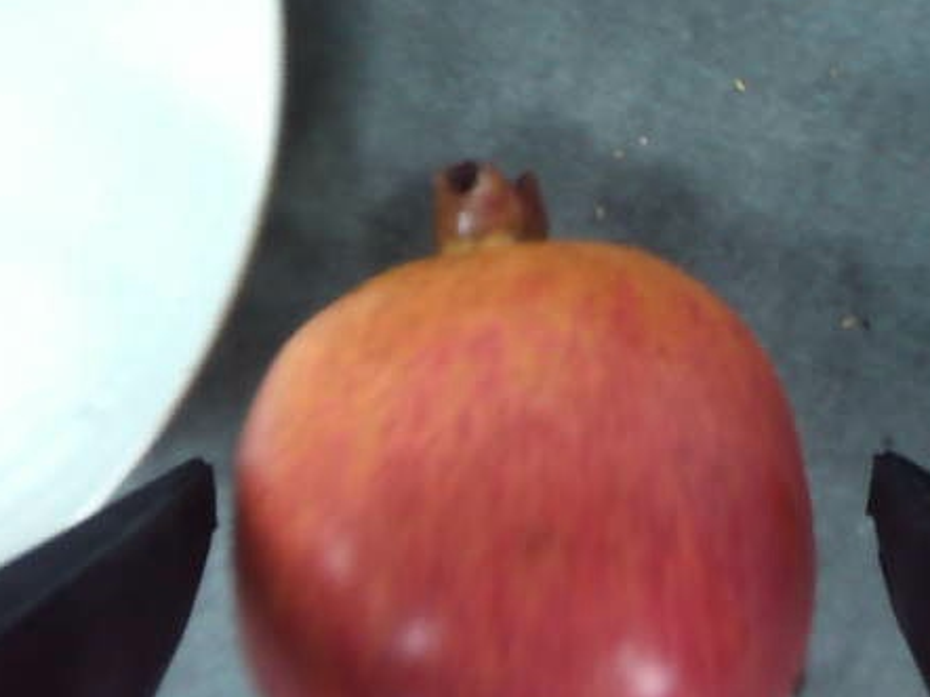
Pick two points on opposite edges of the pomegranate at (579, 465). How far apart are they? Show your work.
Actual size ≈ 6.6 cm
Edges: (236, 465), (802, 465)
Size in pixels = 802 − 236 = 566 px
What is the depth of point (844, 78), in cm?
16.7
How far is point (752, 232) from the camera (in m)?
0.167
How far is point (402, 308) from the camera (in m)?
0.110
